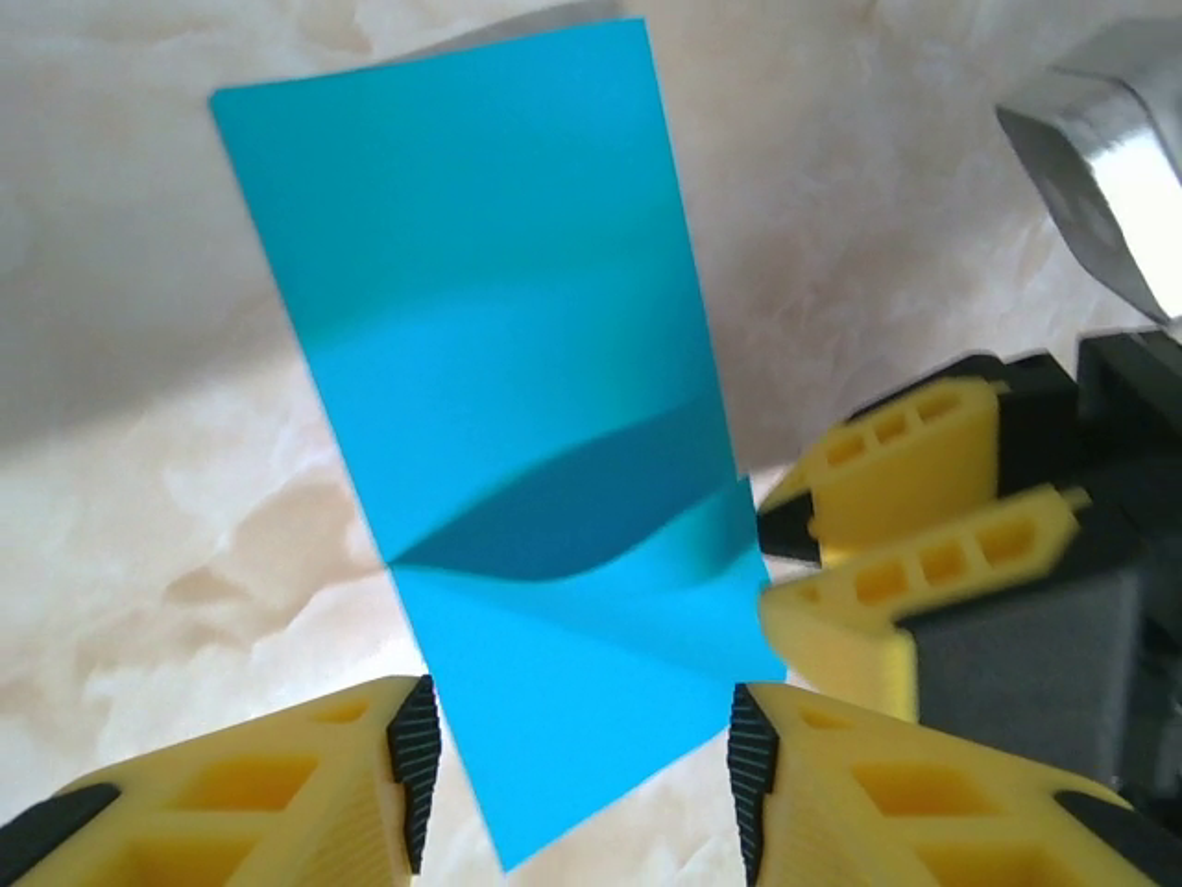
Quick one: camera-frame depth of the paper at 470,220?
Roughly 0.164 m
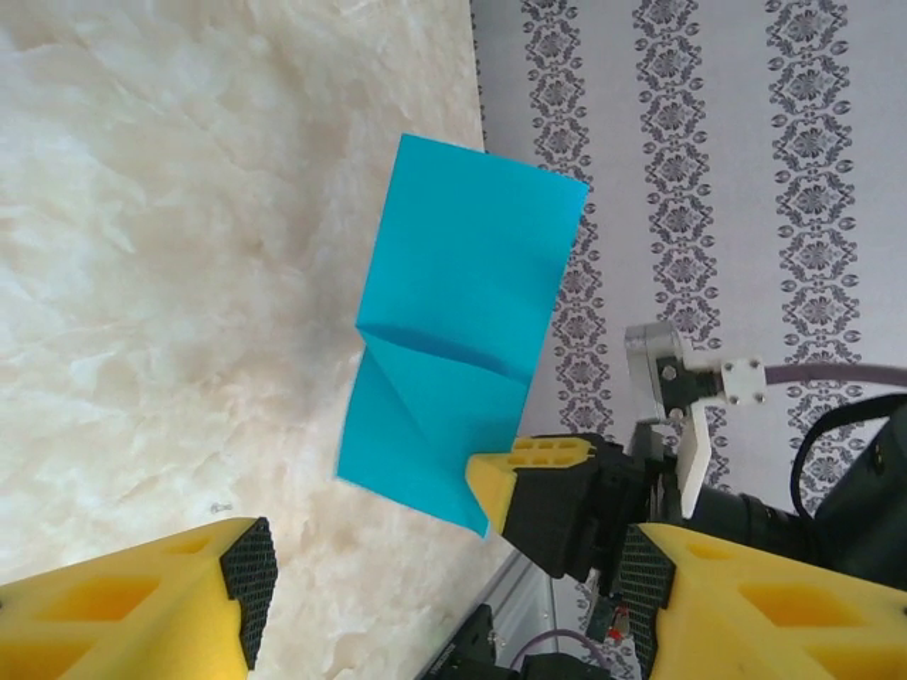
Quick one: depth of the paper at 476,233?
Roughly 0.276 m
